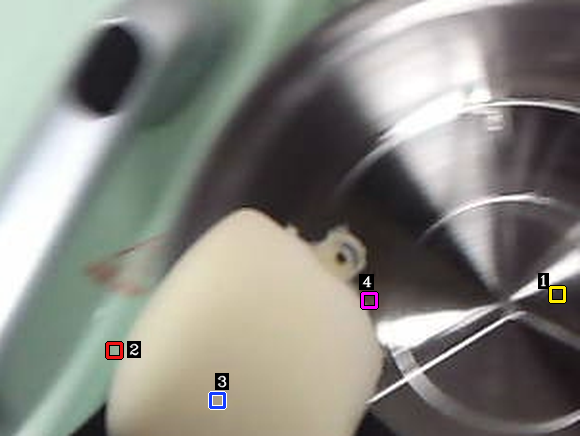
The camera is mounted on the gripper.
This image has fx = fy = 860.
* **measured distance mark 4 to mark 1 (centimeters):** 5
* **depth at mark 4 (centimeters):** 22
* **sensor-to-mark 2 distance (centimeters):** 25
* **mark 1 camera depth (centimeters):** 22
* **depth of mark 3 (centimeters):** 10
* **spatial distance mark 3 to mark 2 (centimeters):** 15
